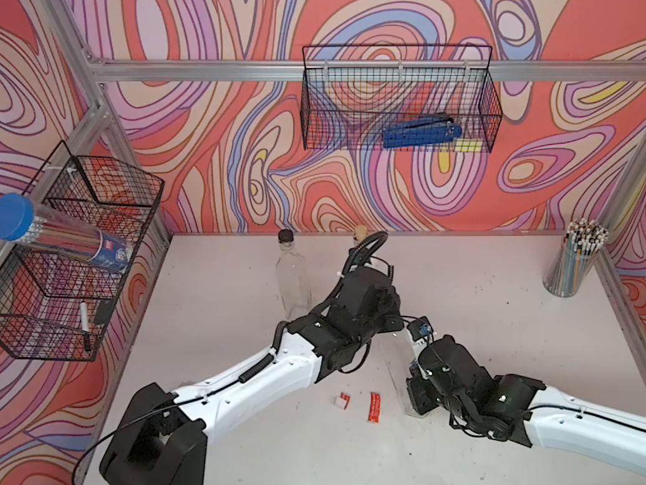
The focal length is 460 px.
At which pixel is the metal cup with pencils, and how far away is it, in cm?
(582, 241), 96.8 cm
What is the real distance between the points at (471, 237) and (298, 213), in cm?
47.3
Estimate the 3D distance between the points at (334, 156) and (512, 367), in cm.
63.0
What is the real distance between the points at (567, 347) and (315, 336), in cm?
66.8
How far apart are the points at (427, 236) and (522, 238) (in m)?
0.263
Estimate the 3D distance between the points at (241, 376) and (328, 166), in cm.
71.7
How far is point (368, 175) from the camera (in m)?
1.132
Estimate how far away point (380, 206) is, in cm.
121.0
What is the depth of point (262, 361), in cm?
52.6
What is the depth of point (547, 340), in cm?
102.8
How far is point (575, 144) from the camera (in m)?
1.050
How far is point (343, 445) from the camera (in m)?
0.892
